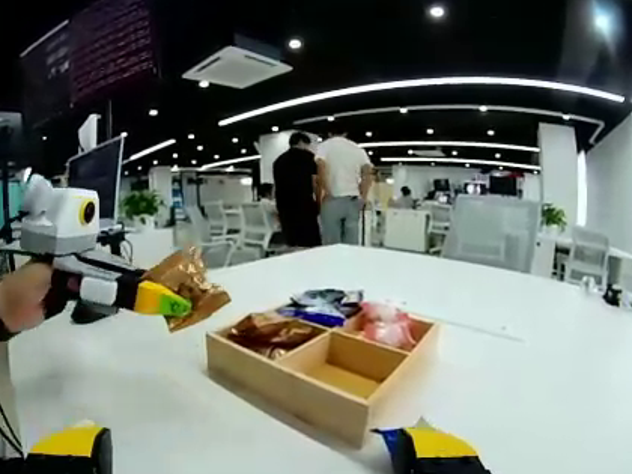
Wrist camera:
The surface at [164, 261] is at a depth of 0.3 m.
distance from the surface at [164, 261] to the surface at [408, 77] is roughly 4.3 m
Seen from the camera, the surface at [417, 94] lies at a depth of 4.6 m.
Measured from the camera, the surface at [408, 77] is 3.7 m away.
